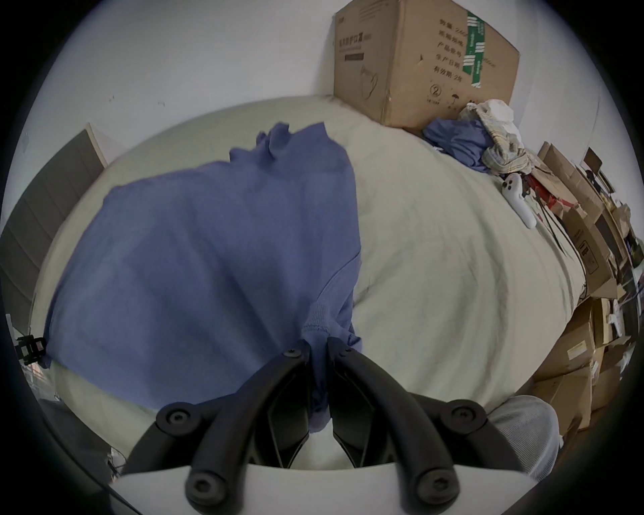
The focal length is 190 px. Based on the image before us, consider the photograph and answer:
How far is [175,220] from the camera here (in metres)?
0.195

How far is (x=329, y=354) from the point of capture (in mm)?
83

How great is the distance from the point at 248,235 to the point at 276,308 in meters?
0.084

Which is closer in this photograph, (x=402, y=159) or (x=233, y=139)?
(x=402, y=159)

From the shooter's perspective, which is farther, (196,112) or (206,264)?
(196,112)

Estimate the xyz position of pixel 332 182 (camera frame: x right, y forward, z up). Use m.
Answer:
(0.012, 0.221, 0.092)

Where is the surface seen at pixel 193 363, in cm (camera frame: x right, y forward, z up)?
(-10.6, 11.9, -8.8)

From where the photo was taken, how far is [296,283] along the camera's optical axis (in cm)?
15.8

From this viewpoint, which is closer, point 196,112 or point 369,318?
point 369,318

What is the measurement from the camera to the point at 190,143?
1.254 ft

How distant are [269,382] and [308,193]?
0.194 m

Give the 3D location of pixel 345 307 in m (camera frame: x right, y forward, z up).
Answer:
(0.018, 0.143, -0.038)

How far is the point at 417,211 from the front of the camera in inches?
8.46

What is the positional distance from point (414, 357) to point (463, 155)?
0.440 metres

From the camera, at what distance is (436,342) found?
0.422 feet

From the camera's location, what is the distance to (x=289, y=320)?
142mm

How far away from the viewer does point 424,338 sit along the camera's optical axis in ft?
0.432

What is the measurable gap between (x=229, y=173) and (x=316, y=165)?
128 mm

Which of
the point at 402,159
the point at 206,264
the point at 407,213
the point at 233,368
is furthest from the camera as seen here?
the point at 402,159

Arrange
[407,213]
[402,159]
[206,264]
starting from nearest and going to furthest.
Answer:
[206,264] < [407,213] < [402,159]

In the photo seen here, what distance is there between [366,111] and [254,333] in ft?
2.198

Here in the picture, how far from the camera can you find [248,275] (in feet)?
0.531

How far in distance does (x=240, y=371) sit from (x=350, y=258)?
5.16 inches
